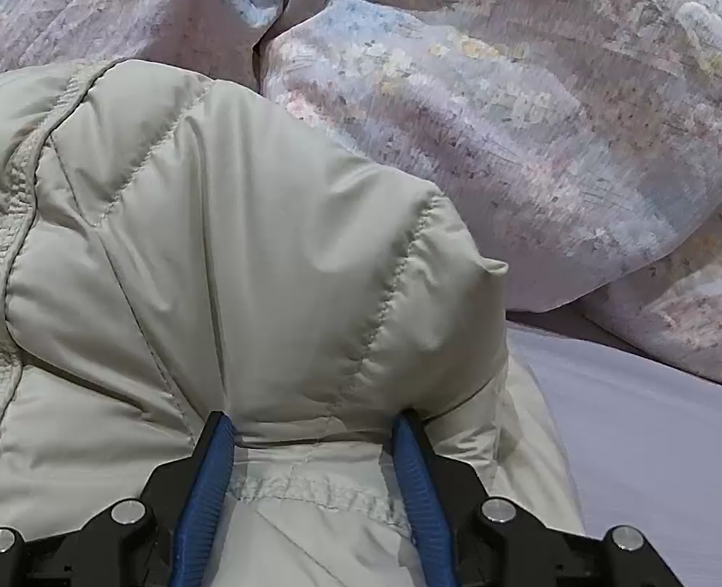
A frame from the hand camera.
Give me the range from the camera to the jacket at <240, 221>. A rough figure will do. ~4 inches.
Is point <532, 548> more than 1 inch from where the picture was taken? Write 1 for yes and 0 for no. 1
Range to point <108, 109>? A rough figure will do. ~4 inches.
